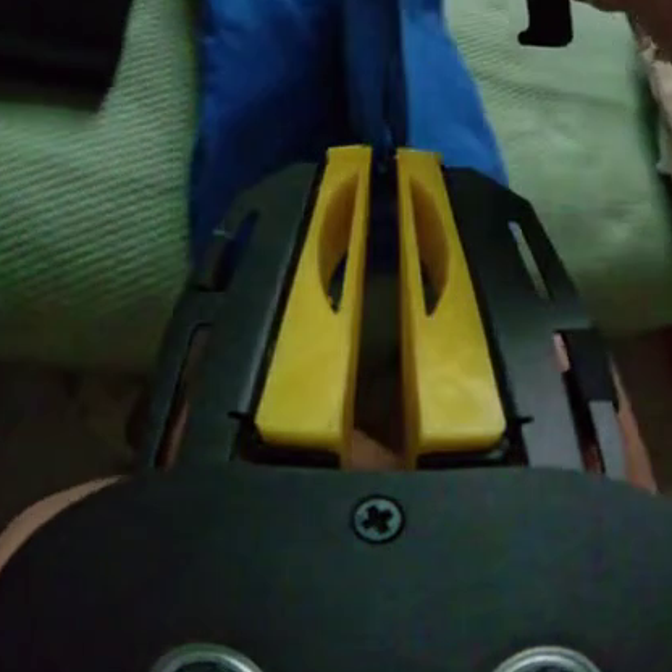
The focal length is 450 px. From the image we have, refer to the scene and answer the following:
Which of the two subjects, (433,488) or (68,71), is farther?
(68,71)

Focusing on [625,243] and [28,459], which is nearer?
[625,243]

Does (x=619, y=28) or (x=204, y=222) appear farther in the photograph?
(x=619, y=28)

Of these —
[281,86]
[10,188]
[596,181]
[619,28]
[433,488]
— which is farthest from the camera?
[619,28]

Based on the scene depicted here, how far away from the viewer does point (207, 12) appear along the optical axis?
1.112ft

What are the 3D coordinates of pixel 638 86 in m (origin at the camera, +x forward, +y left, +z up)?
(0.590, -0.541, 0.403)

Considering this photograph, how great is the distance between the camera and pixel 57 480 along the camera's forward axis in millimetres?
750

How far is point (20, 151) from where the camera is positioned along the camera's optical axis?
0.990ft

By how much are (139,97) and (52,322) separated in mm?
209

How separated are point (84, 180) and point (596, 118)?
2.156 ft

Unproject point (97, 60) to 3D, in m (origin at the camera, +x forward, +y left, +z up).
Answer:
(0.313, 0.219, 0.219)

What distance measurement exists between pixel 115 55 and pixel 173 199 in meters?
0.145

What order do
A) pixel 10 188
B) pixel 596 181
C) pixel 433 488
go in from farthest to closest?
pixel 596 181
pixel 10 188
pixel 433 488

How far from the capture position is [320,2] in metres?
0.389

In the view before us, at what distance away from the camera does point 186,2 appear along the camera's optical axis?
0.352 m

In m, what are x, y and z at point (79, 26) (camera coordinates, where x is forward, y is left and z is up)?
(0.305, 0.245, 0.252)

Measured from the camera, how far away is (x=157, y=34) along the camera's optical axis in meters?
0.345

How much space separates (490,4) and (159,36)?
0.472 metres

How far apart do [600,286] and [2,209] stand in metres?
0.642

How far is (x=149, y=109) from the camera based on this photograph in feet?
1.135

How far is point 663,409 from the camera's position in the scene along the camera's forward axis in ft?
4.537

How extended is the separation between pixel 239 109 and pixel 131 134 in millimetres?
99

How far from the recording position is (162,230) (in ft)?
1.147
